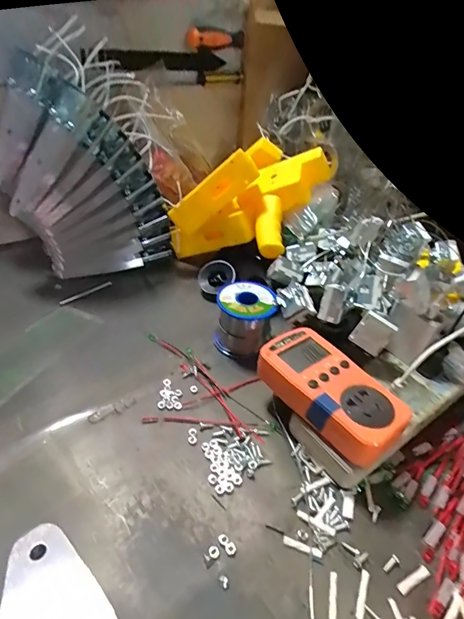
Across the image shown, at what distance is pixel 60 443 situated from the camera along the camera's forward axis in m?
0.321

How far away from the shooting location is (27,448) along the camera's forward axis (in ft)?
1.026

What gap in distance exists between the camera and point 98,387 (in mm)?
375

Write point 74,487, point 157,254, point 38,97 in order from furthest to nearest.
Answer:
point 157,254 > point 38,97 > point 74,487

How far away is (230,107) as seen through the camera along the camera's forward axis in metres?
0.651

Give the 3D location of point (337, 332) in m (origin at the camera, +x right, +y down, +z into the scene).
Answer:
(0.121, 0.027, 0.440)

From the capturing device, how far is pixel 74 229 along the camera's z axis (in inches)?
18.68

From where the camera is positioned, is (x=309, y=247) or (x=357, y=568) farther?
(x=309, y=247)

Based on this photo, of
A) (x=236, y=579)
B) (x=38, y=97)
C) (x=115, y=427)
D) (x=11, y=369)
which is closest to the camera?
(x=236, y=579)

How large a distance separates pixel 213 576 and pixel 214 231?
0.394 m

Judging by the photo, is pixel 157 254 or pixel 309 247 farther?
pixel 157 254

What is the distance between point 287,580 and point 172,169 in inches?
19.40

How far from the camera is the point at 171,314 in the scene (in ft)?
1.561

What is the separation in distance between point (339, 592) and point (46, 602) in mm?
191

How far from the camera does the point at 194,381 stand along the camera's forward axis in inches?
15.52

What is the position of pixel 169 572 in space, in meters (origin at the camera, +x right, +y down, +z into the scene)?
(-0.043, 0.180, 0.261)

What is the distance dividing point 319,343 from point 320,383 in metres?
0.052

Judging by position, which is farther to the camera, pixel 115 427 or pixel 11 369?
pixel 11 369

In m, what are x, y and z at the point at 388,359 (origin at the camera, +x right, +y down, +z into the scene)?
(0.164, 0.052, 0.400)

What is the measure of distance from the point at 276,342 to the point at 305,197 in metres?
0.271

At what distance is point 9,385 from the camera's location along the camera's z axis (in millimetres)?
372

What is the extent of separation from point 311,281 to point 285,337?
11.7 centimetres

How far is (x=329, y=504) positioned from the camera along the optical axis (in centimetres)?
30.2
